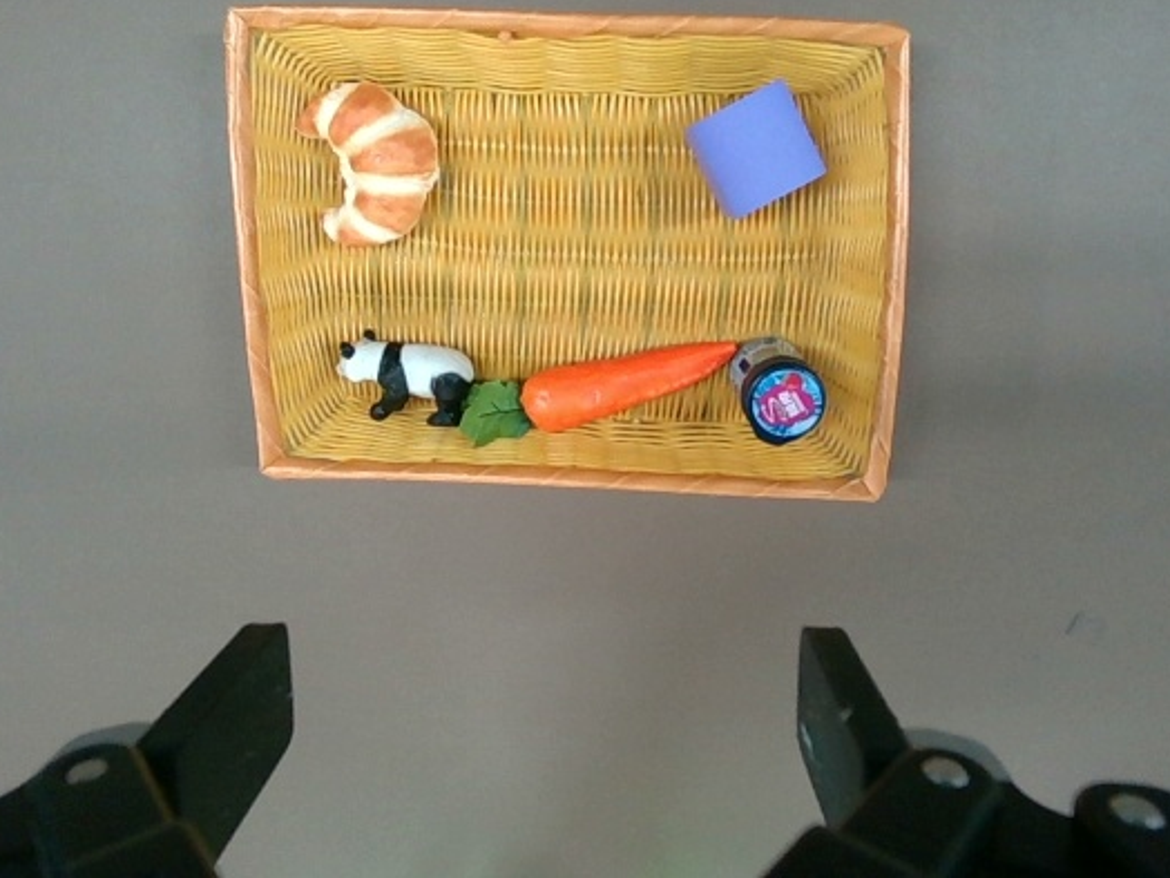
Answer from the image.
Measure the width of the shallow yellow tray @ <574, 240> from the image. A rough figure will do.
28 cm.
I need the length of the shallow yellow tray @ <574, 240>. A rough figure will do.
40 cm.
